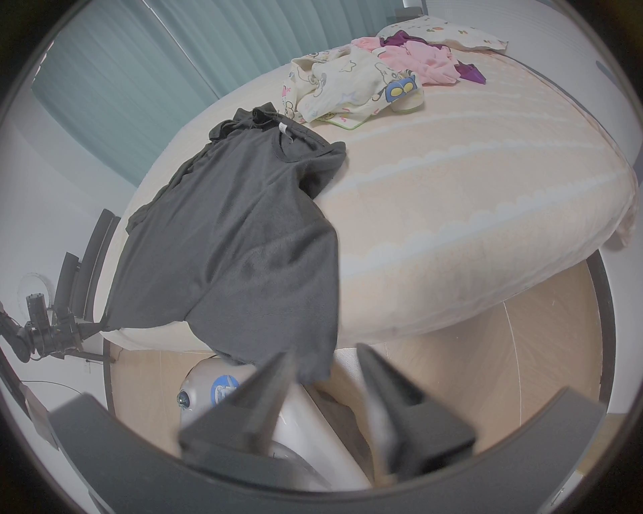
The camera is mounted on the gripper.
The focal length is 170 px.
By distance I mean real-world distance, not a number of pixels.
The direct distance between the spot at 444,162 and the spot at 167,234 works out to 37.6 cm.
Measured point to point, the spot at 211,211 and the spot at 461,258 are 26.4 cm apart.
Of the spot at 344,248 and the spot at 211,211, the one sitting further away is the spot at 211,211.
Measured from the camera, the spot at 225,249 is 15.5 cm away.
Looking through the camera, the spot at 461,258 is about 10.3 cm away.
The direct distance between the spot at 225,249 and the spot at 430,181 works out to 19.6 cm.
